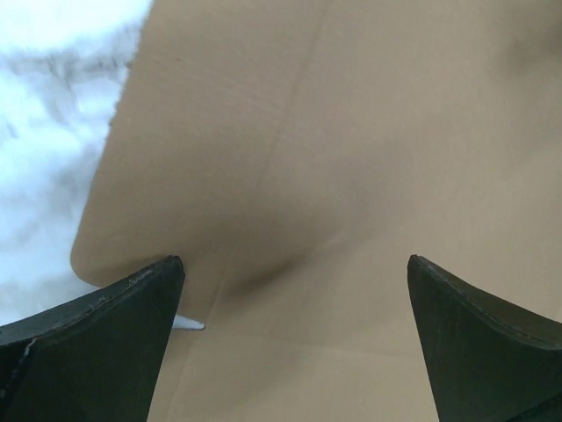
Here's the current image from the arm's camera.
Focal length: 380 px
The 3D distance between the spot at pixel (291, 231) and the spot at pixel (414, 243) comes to 7.1 cm.
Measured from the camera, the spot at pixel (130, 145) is 14.0 cm away.
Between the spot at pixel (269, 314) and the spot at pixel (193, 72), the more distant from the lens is the spot at pixel (269, 314).
